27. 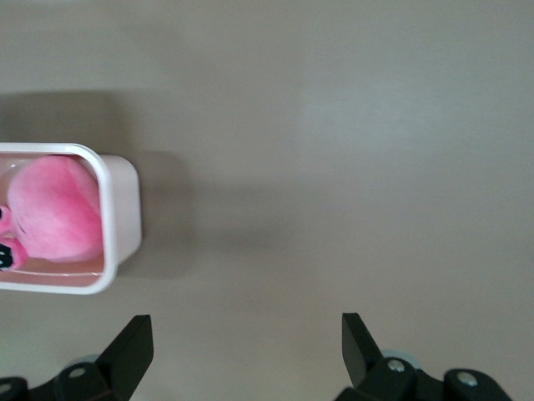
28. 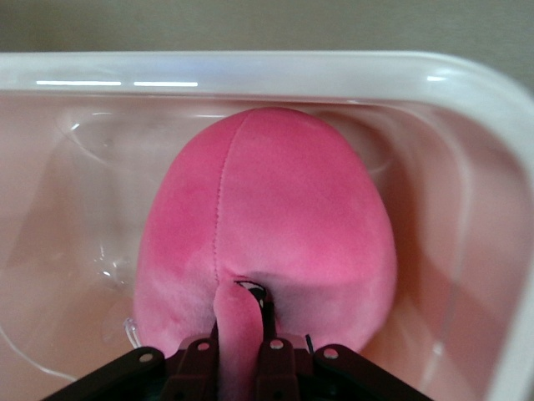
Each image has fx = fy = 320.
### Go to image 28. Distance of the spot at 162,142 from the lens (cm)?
25.3

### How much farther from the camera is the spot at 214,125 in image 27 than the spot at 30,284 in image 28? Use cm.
31.4

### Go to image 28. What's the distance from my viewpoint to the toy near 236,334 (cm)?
11.3

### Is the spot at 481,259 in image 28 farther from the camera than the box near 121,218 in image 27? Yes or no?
No

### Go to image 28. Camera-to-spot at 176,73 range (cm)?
10.3

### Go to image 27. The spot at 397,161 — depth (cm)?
53.9

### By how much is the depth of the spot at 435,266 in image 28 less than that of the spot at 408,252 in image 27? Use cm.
34.3

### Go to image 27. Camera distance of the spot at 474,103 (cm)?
50.9

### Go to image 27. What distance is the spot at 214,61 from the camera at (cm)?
55.1

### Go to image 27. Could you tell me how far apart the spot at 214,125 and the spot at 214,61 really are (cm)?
10.8

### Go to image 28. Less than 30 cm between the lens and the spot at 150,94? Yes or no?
Yes

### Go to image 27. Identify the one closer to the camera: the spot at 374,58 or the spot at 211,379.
spot at 374,58

